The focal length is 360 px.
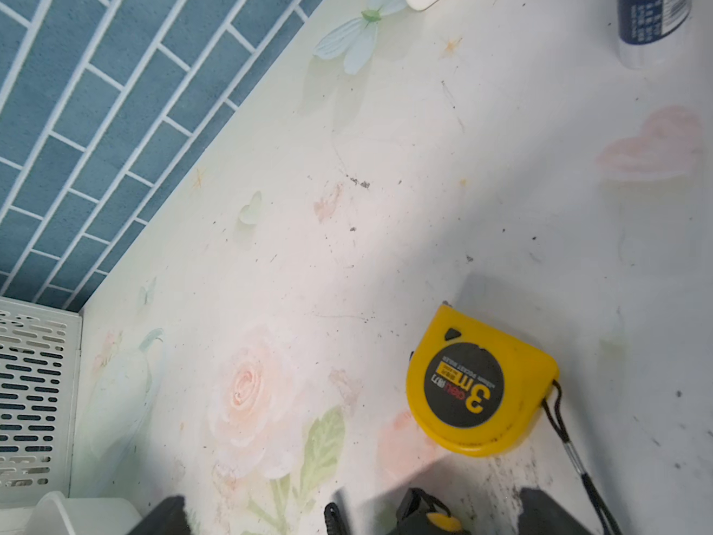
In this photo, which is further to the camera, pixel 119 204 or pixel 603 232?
pixel 119 204

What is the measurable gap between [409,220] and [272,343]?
136 millimetres

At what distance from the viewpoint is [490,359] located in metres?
0.16

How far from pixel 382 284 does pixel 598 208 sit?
118 millimetres

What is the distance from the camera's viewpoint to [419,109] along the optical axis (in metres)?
0.27

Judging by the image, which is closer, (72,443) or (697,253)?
(697,253)

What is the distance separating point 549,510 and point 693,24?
0.704 feet

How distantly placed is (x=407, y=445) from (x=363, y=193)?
16.3 cm

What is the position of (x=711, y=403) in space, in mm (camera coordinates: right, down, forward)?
(128, 46, 133)

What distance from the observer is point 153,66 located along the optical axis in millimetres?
409

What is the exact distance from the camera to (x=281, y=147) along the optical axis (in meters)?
0.36

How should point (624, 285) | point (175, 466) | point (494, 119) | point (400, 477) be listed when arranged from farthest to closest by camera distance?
point (175, 466) → point (494, 119) → point (400, 477) → point (624, 285)

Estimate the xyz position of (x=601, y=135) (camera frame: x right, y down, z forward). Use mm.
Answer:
(119, -59, 188)

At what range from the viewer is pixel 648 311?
152mm

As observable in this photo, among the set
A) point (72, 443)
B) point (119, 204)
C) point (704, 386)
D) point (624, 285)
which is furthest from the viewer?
point (119, 204)

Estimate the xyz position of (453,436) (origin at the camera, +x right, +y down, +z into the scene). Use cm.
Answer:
(4.1, 6.8, 15.3)

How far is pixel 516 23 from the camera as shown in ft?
0.79

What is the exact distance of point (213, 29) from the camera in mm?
406

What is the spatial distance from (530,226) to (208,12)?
38.8 cm

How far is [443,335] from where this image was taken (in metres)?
0.17

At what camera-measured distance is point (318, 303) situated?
265 millimetres

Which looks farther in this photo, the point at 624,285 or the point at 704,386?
the point at 624,285

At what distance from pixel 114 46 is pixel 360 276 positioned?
1.176 feet
